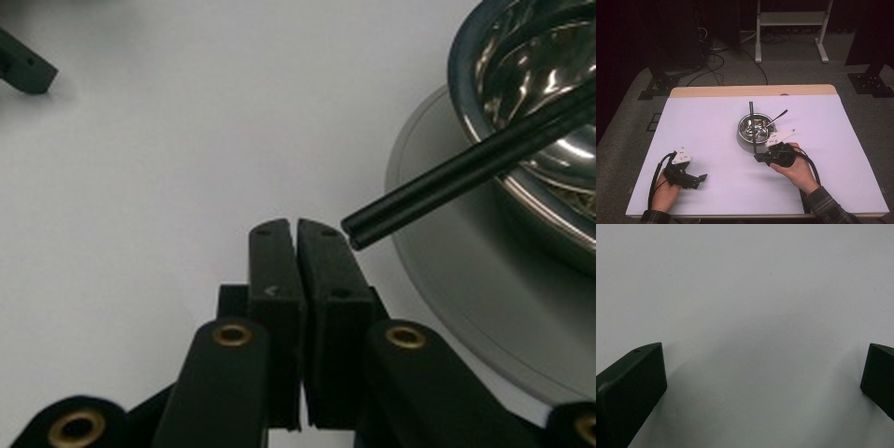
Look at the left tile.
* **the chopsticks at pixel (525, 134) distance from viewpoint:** 11 centimeters
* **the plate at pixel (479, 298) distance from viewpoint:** 16 centimeters
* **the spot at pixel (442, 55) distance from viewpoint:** 23 centimeters
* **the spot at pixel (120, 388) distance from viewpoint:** 15 centimeters
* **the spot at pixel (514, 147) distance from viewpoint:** 11 centimeters
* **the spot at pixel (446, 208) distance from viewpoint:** 18 centimeters
